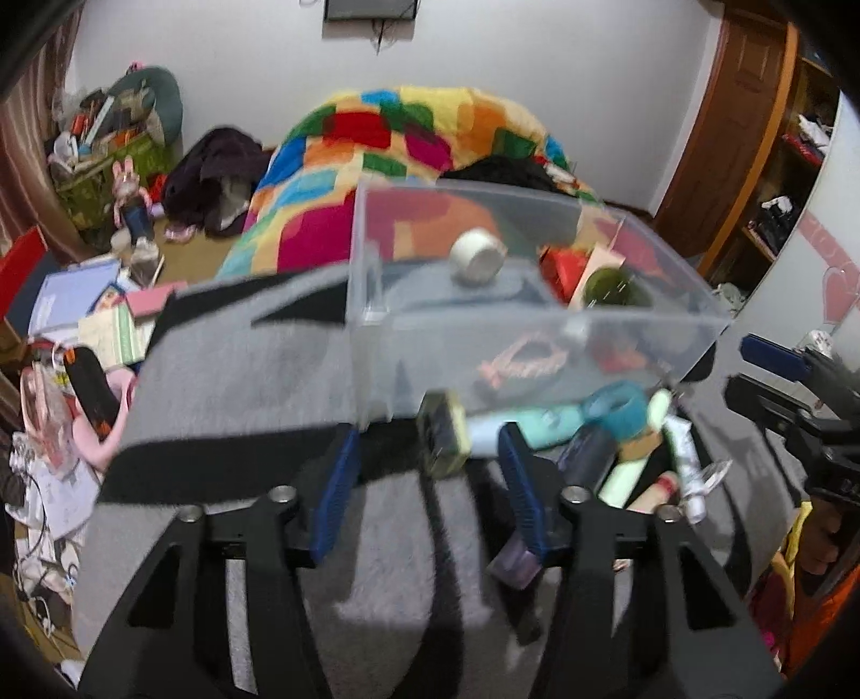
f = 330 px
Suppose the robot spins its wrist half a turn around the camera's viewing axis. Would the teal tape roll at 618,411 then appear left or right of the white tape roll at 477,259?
left

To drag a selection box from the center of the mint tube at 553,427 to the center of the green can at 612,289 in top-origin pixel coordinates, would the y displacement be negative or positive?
negative

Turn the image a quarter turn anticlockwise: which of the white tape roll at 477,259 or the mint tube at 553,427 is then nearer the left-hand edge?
the white tape roll

